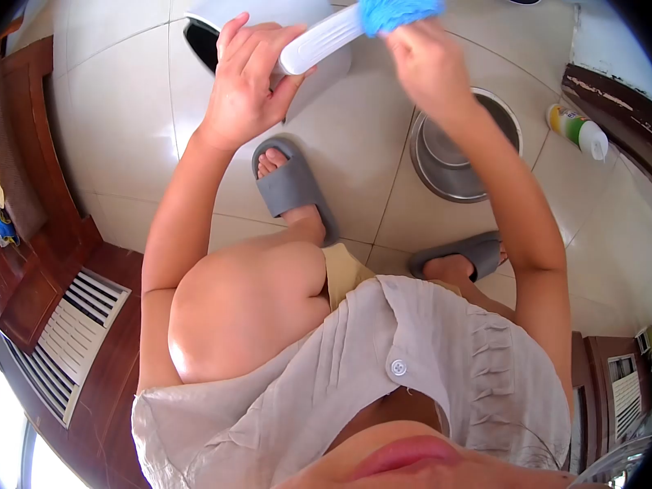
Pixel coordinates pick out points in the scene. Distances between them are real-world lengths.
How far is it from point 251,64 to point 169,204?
16.6 cm

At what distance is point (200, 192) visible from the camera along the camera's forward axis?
0.761 ft

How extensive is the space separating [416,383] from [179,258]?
255 mm

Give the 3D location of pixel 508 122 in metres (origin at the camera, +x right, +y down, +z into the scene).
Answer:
(0.287, -0.193, 0.279)

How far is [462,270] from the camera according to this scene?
0.496 meters

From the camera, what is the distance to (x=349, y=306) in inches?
7.45

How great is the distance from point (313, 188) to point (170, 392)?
43.3cm

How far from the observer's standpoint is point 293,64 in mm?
170

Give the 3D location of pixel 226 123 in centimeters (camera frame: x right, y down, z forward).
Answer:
(-8.8, -11.1, 19.6)

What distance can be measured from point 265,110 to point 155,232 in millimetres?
182

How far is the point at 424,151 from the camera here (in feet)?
1.328

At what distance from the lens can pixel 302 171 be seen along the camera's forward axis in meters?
0.470

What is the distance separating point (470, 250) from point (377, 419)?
45.6 centimetres

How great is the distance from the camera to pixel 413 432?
0.287 ft

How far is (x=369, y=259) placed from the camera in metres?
0.613

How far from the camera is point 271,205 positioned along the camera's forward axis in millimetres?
483

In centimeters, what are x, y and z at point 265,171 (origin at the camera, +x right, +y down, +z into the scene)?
(-12.1, -14.6, 47.7)
